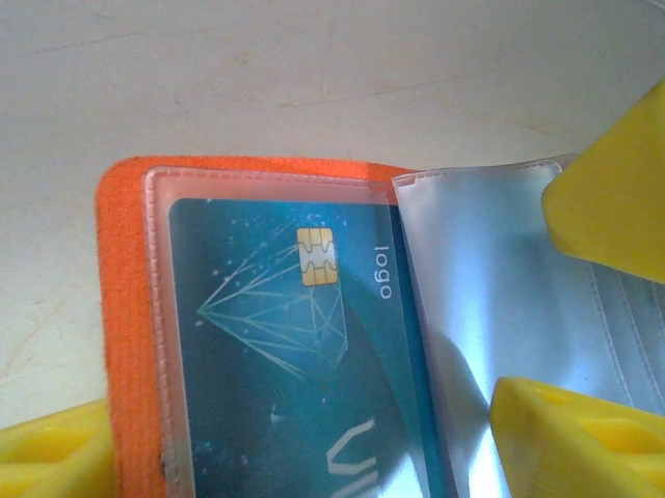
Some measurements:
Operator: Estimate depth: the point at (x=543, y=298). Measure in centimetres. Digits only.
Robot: 10.1
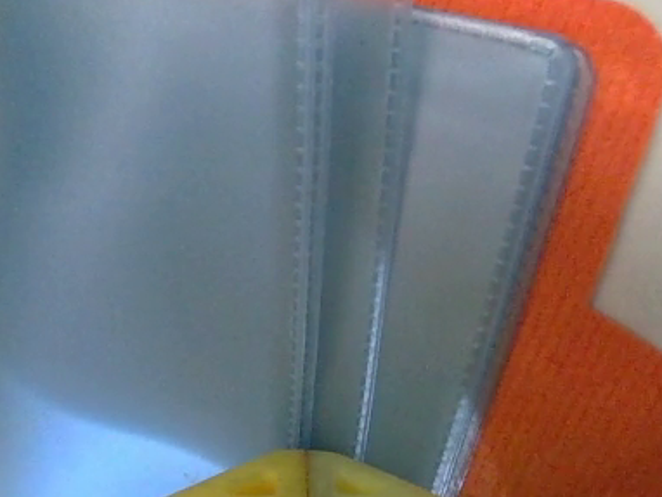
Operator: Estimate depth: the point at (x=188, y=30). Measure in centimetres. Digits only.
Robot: 7.2
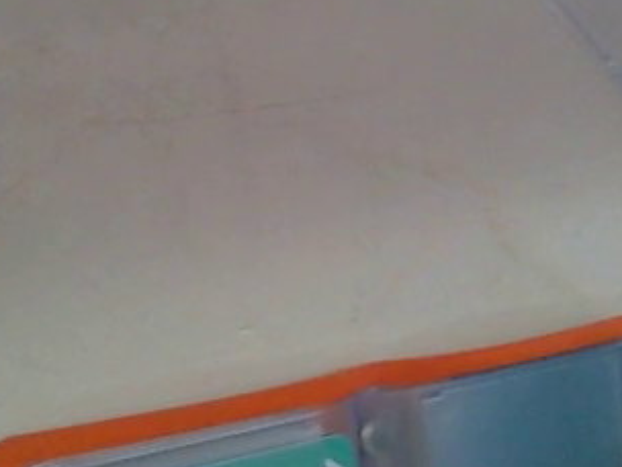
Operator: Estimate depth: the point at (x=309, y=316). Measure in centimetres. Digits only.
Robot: 16.1
